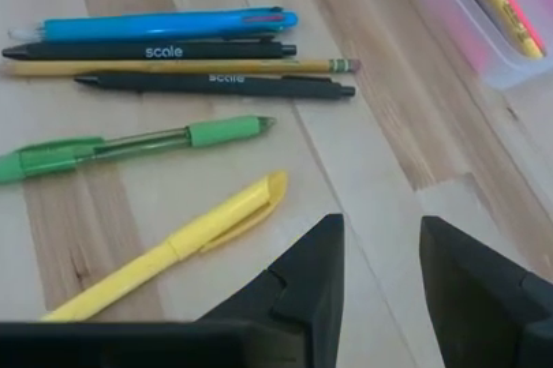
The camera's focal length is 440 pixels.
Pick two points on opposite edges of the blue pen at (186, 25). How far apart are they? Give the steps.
Real size ≈ 14.8 cm
Edges: (10, 35), (296, 19)
Size in the image = √((296 − 10)² + (35 − 19)²) = 286 px
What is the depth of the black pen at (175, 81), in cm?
22.8
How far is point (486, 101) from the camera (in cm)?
30.0
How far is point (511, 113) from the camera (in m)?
0.30
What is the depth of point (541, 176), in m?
0.28
